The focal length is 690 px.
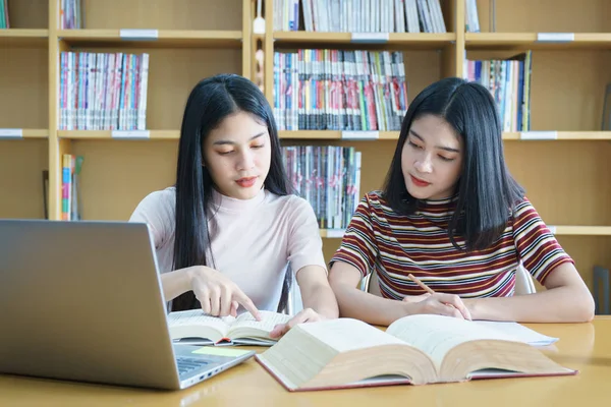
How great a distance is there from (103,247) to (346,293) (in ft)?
2.45

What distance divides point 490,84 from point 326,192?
711 millimetres

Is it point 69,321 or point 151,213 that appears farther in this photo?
point 151,213

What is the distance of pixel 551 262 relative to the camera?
140cm

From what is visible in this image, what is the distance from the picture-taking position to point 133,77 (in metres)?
2.51

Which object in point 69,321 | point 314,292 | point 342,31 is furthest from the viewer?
point 342,31

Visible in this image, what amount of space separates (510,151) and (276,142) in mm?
1507

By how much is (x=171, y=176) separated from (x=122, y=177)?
0.62 feet

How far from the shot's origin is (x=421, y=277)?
4.97ft

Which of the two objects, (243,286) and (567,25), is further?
(567,25)

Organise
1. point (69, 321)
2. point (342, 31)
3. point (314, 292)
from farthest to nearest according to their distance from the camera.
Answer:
1. point (342, 31)
2. point (314, 292)
3. point (69, 321)

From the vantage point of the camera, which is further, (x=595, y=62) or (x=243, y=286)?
(x=595, y=62)

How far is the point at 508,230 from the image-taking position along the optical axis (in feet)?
4.84

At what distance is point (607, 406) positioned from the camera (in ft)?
2.27

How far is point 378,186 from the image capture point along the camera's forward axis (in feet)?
8.99

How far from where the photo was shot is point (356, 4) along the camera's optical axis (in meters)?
2.46

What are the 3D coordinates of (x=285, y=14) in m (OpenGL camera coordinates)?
(-0.07, 0.67, -2.44)

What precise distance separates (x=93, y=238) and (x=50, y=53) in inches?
77.1

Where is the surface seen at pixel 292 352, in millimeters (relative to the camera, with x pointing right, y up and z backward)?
(-16, -182, -845)

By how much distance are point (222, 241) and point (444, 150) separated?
0.52 meters

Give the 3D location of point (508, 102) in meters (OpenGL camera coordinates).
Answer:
(0.74, 0.37, -2.51)

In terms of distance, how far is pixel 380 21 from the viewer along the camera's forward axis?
2.46 m

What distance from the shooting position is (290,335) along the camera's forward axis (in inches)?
35.3
